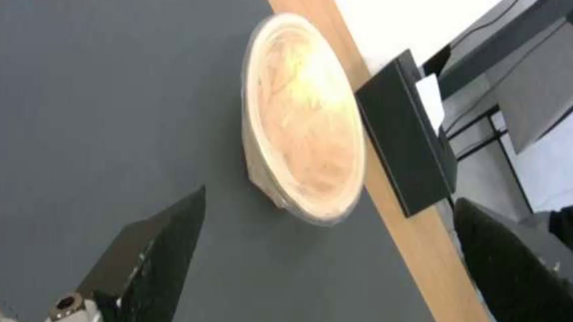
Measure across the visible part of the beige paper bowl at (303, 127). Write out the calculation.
Actual size ≈ 18.8 cm
Edge pixels: (301, 17), (305, 219)
Size in pixels = √((305 - 301)² + (219 - 17)²) = 202 px
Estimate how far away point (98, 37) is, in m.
0.242
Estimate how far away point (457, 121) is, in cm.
280.6
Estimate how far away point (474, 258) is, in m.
0.107
